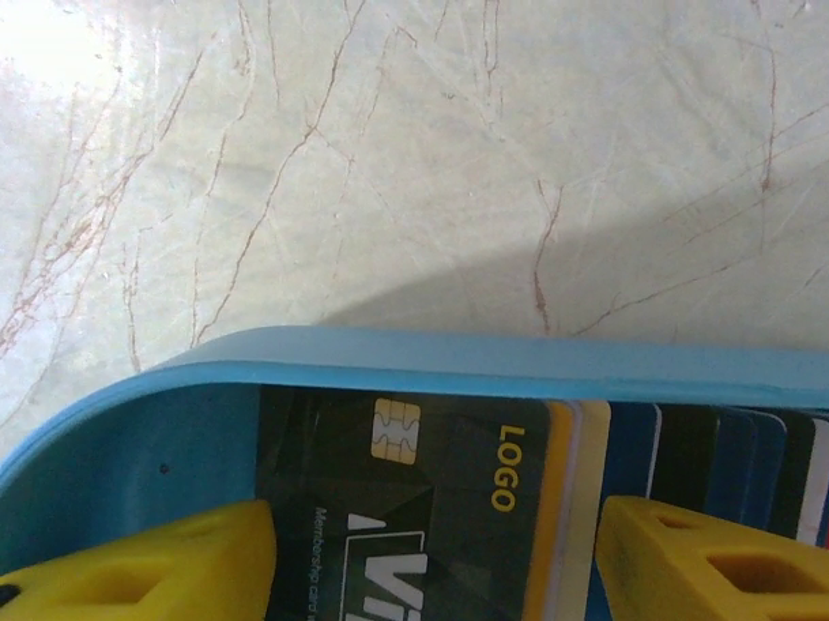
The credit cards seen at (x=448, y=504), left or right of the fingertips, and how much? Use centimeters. 0.2 centimeters to the right
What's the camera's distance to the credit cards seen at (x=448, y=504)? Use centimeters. 9.2 centimeters
